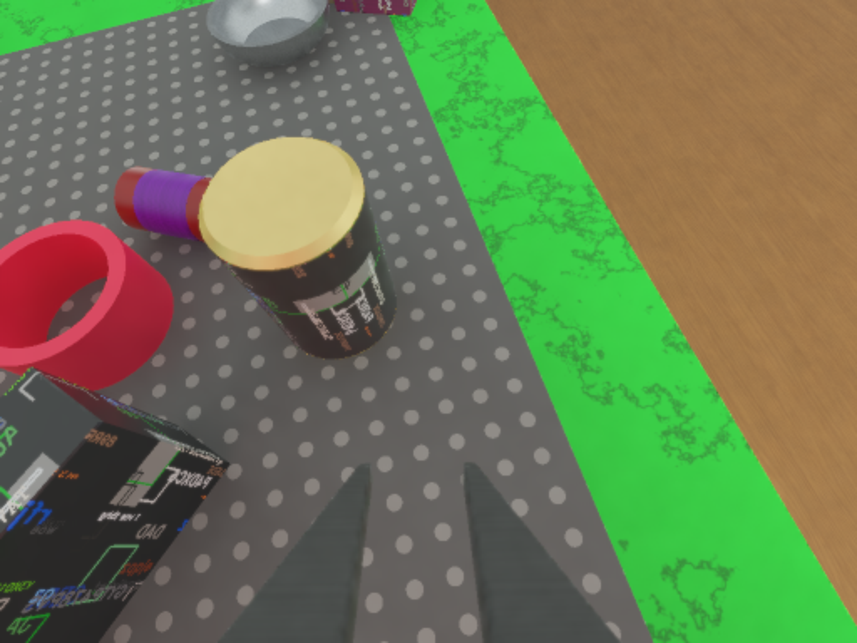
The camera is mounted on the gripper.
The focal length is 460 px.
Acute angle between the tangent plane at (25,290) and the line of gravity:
0°
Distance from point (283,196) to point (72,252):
20 cm
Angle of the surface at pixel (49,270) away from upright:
0°
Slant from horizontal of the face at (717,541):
0°
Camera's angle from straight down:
26°
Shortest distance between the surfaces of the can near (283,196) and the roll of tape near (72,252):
8 cm
